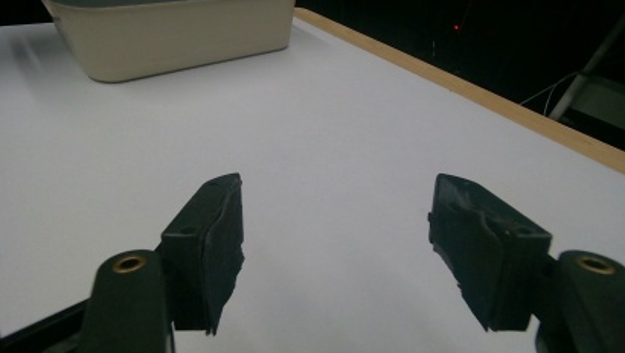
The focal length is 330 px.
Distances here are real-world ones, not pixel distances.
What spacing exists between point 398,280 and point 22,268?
0.211 meters

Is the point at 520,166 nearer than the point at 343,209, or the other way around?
the point at 343,209

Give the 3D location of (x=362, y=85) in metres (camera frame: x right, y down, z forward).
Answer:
(0.057, -0.106, 0.385)

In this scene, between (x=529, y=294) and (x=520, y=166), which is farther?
(x=520, y=166)

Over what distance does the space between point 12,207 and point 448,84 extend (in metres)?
0.483

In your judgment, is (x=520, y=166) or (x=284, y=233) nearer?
(x=284, y=233)

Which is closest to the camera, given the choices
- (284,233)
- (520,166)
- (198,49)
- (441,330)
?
(441,330)

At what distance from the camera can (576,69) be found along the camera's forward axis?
1.339 m

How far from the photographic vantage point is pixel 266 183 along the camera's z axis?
9.76 inches

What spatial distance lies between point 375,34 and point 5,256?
63.68 inches

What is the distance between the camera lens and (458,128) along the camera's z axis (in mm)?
339

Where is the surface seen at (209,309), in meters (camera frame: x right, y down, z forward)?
(-0.022, 0.029, 0.071)

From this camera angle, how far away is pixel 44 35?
39.3cm

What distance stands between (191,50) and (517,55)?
4.888 feet

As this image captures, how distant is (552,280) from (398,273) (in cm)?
14.4

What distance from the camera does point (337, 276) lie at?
19.7 centimetres

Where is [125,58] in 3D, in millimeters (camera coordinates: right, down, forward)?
(-183, -116, 320)

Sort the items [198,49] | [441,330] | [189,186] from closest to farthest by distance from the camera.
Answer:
[441,330], [189,186], [198,49]

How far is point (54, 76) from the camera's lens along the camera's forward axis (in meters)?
0.326

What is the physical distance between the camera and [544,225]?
0.812 feet

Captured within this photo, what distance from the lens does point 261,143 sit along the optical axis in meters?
0.283

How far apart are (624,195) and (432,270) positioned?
0.213 meters

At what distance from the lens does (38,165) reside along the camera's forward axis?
235 millimetres
